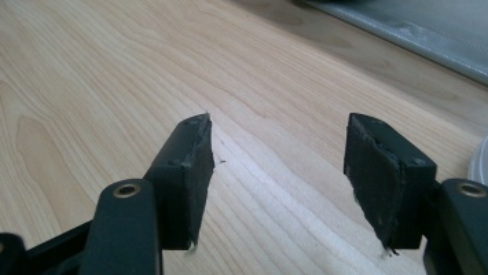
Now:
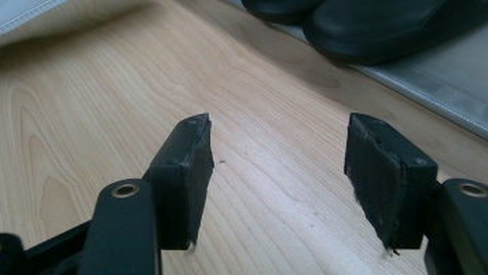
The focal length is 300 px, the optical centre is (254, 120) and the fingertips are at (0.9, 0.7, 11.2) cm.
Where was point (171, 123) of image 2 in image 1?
[143, 61]
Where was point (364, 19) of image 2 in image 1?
out of view
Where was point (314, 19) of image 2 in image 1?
out of view
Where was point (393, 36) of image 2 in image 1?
out of view
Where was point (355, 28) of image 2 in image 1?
out of view
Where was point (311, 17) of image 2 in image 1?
out of view
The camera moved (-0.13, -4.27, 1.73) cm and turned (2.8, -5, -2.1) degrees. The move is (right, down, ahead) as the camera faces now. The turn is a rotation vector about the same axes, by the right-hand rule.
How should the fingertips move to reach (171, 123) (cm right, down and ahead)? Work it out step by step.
Same point in image 1: (143, 61)
Lens distortion: small
Without the rotation = (143, 61) rotated by (-2.8, 5, 2.1) degrees = (175, 74)
Parallax in y = 74 − 123 = -49 px
Pixels from centre = 74 − 120 = -46 px
Depth = (focal length × move down − pixels from centre × move ahead) ÷ parallax = (300 × (-4.27) − (-46) × 1.73) ÷ (-49) = (-1281 − (-79.58)) ÷ (-49) = -1201.42 ÷ (-49) = 24.5 cm
Right of the camera = (x − centre x) × depth ÷ focal length = (171 − 254) × 24.5 ÷ 300 = -6.8 cm
Down from the camera = (y − centre y) × depth ÷ focal length = (123 − 120) × 24.5 ÷ 300 = 0.2 cm
Offset = (right, down, depth) − fingertips = (-6.8, 0.2, 24.5) − (0.9, 0.7, 11.2) = (-7.7, -0.5, 13.3) cm
Would closing now pinch that exact spot? no
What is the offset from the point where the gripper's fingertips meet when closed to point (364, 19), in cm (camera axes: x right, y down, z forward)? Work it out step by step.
Same point in image 1: out of view, so can't triangulate
Estimated depth ≈ 23.5 cm
Right of the camera = (x − centre x) × depth ÷ focal length = (364 − 254) × 23.5 ÷ 300 = 8.6 cm
Down from the camera = (y − centre y) × depth ÷ focal length = (19 − 120) × 23.5 ÷ 300 = -7.9 cm
Offset = (right, down, depth) − fingertips = (8.6, -7.9, 23.5) − (0.9, 0.7, 11.2) = (7.7, -8.6, 12.3) cm
Would closing now pinch that exact spot? no
